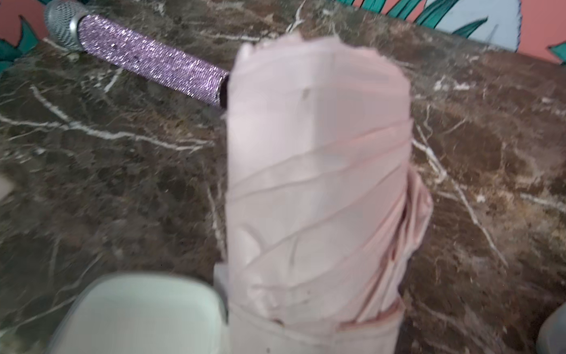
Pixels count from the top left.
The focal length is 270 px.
**Question:** Not the pixel distance, the real one: how far is the surface at 478,318 from the surface at 499,215? Reply in plain English.
**Answer:** Around 97 mm.

**Question:** How far off is the surface at 14,185 from whoever took this picture? Reply in plain English.
**Answer:** About 290 mm.

**Question:** Estimate the true distance between the surface at 199,169 and the surface at 320,141. Reply in plain English.
**Answer:** They're about 247 mm apart.

**Question:** If I'm looking through this camera, how far away is the surface at 320,141? Reply in plain English.
**Answer:** That's 57 mm.

**Question:** Estimate, in the real 3D scene, the distance from the surface at 90,351 to the surface at 14,185. Reply in plain English.
**Answer:** Just about 207 mm.

**Question:** Between the surface at 478,318 and the surface at 499,215, how much farther out is the latter? Reply in plain English.
**Answer:** Just about 42 mm.

**Question:** What's the z-distance of the surface at 90,351 from the camera? Reply in plain English.
**Answer:** About 170 mm from the camera.

